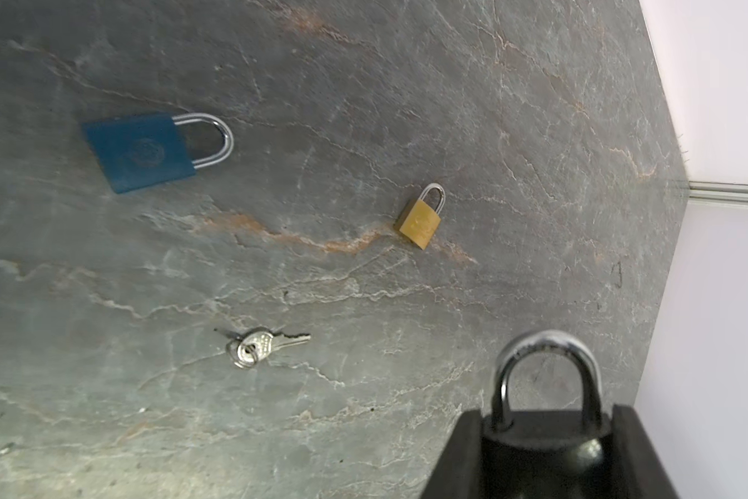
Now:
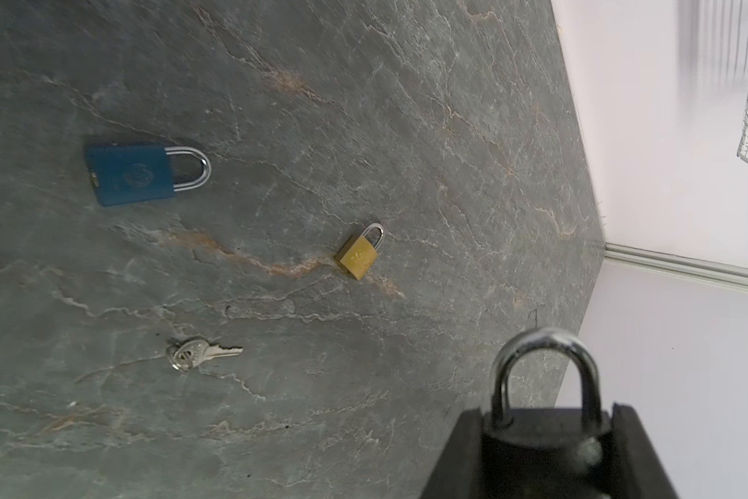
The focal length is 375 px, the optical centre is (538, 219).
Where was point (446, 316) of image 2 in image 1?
[524, 279]
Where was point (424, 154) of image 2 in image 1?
[477, 97]
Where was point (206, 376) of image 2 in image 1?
[277, 367]
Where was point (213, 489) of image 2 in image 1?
[307, 477]
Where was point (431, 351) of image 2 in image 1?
[512, 317]
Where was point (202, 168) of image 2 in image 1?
[223, 138]
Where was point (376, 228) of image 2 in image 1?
[434, 189]
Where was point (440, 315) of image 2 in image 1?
[517, 278]
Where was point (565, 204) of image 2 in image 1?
[642, 142]
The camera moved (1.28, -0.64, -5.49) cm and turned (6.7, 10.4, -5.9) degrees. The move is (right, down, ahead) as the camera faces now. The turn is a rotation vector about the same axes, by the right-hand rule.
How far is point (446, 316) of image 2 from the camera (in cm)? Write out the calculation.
Same point in image 1: (524, 279)
Lens distortion: small
With the camera's turn undone = (524, 279) rotated by (-6.7, -10.4, 5.9) degrees = (445, 322)
Shift in y = 322 − 316 = 6 px, too small to triangulate
Depth by eye ≈ 40.0 cm
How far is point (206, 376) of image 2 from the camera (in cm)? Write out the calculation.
Same point in image 1: (277, 367)
Lens distortion: small, but non-square pixels can throw off triangulation
Depth by eye ≈ 21.6 cm
